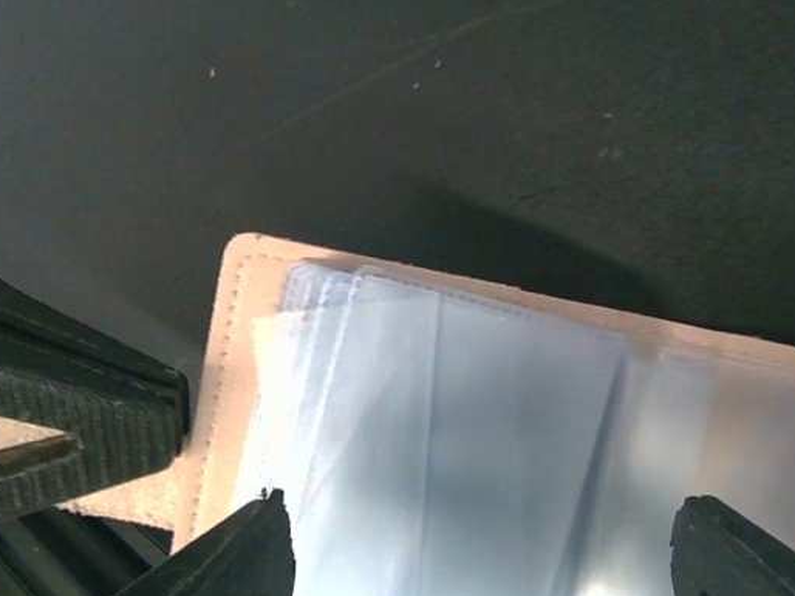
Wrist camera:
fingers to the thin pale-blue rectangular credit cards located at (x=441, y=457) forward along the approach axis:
2.7 cm
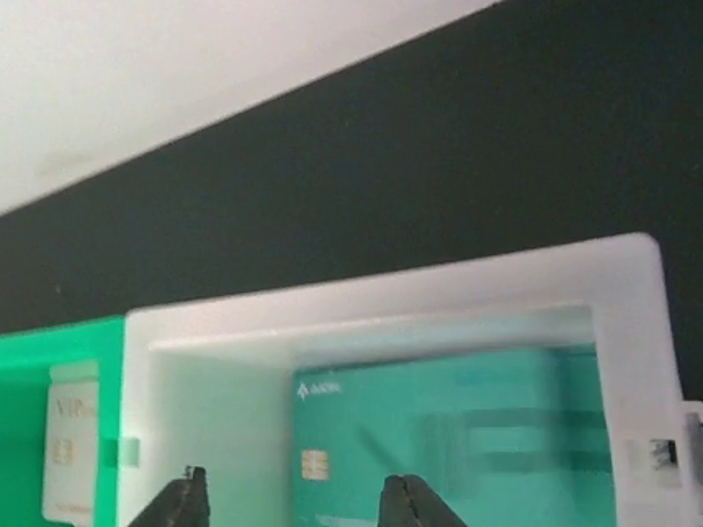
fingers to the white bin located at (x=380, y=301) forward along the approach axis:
4.1 cm
